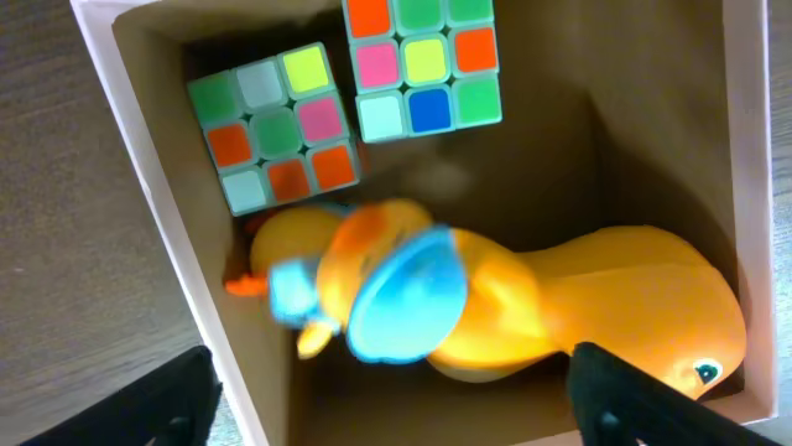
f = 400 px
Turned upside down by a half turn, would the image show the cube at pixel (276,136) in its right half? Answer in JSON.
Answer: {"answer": "yes"}
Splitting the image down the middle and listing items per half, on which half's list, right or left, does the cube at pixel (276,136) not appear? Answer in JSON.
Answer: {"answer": "right"}
